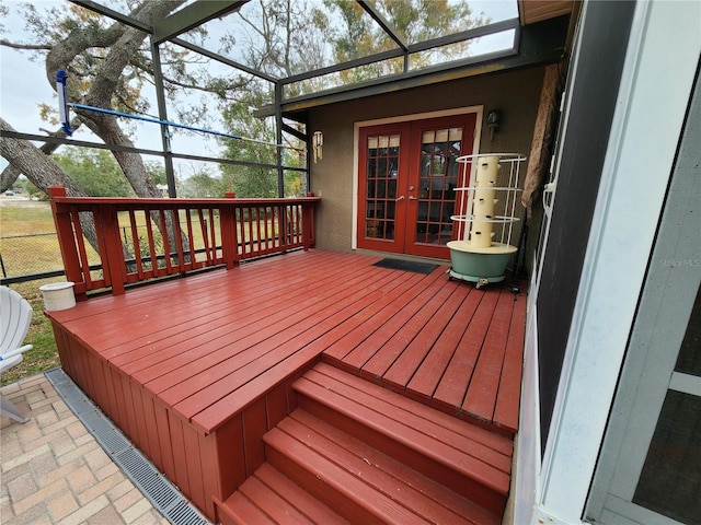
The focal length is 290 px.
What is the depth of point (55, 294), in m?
2.299
